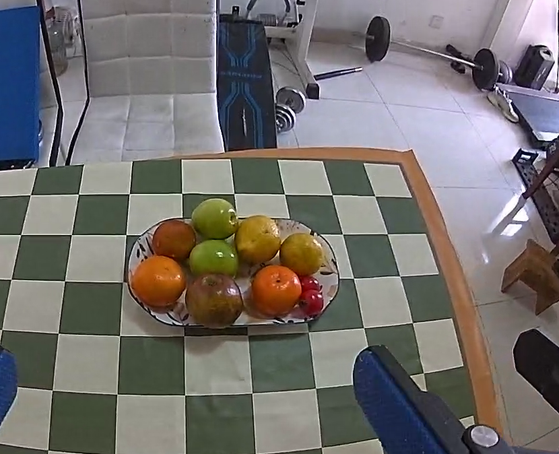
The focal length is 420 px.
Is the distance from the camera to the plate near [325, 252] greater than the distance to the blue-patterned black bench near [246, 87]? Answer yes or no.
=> no
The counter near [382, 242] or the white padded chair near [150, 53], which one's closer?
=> the counter
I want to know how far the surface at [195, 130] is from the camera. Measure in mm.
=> 1136 mm
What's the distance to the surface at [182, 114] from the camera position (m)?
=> 1.166 m
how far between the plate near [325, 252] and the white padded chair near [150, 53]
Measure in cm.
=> 87.0 cm
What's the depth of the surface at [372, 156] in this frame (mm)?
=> 749 mm
